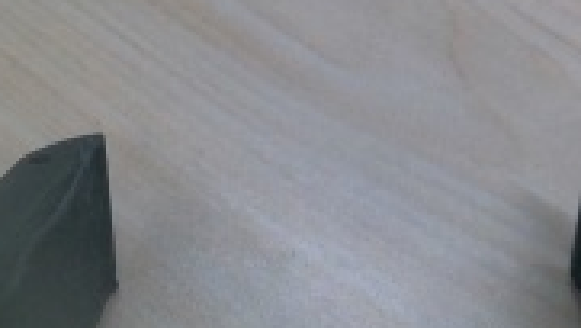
Q1. how far away is the surface at [332, 319] from the surface at [126, 49]
Use centimetres.
A1. 6.1 cm.

Q2. What is the distance between the surface at [251, 217] and the surface at [579, 110], measured point to point in centimetres?
A2. 6.0 cm.

Q3. Is the camera closer to the surface at [332, 319] than to the surface at [91, 226]? Answer yes or no.
A3. No.

Q4. Find the depth of the surface at [579, 110]. Use centimetres.
A4. 12.1 cm.

Q5. how far between the surface at [91, 226] and the surface at [290, 24]
Use centimetres.
A5. 6.2 cm.

Q6. Compute the depth of the surface at [290, 24] in camera coordinates. Use centimetres.
A6. 13.0 cm.

